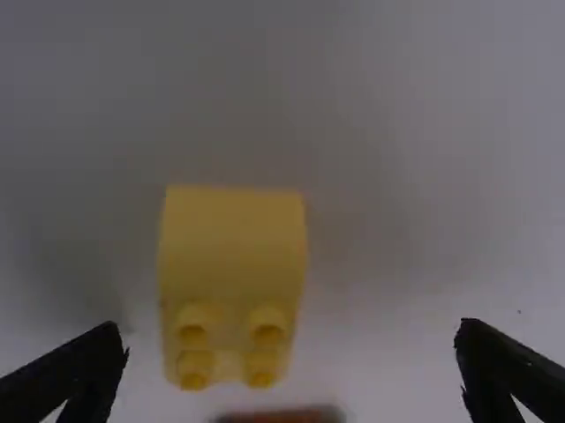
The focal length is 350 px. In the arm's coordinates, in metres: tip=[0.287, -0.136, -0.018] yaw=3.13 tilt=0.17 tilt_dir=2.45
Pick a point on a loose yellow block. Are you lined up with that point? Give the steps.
Loose yellow block: at (231, 265)
Spot straight below the gripper: (291, 339)
Error right in the image ~ -0.013 m
Error up in the image ~ 0.034 m
Image right, in the arm's axes = (cos(yaw), sin(yaw)) = (cos(3.13), sin(3.13)) = (-1.000, 0.012)
Image up, in the arm's axes = (-sin(yaw), cos(yaw)) = (-0.012, -1.000)
Move = error right * image right + error up * image up = -0.013 * (-1.000, 0.012) + 0.034 * (-0.012, -1.000) = (0.013, -0.034) m
Goal = tip + move = (0.287, -0.136) + (0.013, -0.034) = (0.300, -0.170) m
Length of the move = sqrt(0.013**2 + (-0.034)**2) = 0.036 m
Lined up (within 0.02 m)? 0.036 >= 0.02, so no
